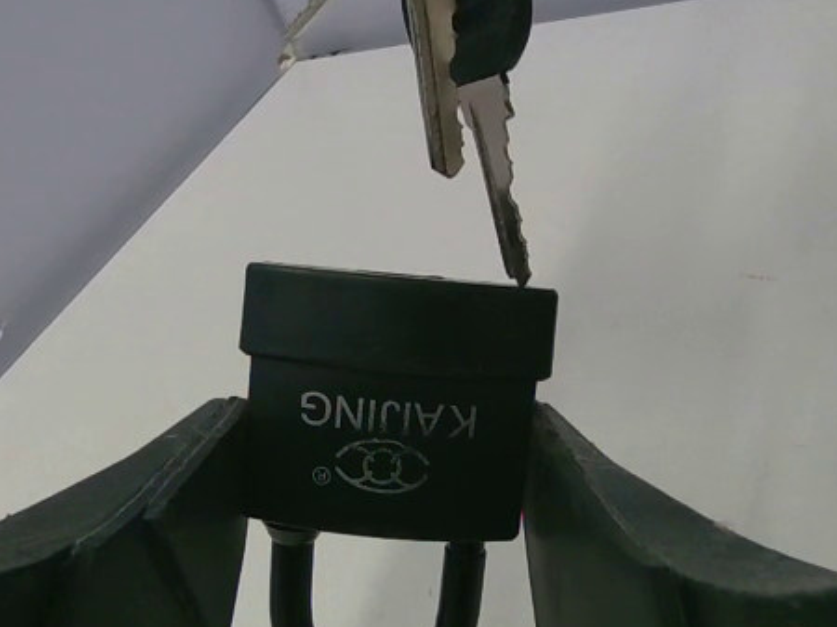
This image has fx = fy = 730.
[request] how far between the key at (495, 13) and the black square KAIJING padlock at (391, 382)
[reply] ~6.2 cm
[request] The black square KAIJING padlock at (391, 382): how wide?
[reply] ~5.1 cm
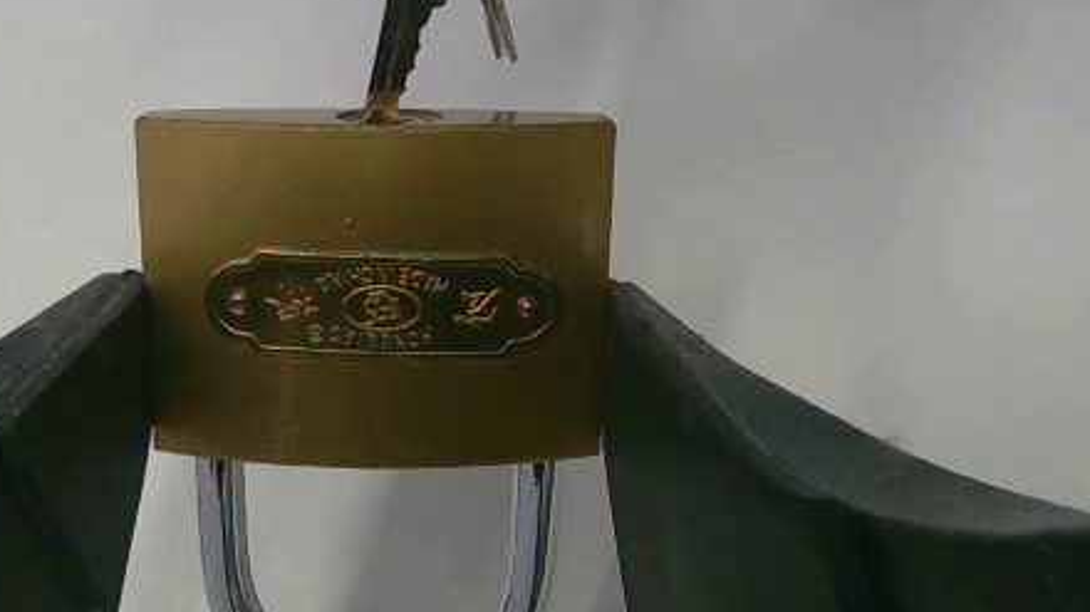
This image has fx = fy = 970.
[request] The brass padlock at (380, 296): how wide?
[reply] ~6.5 cm
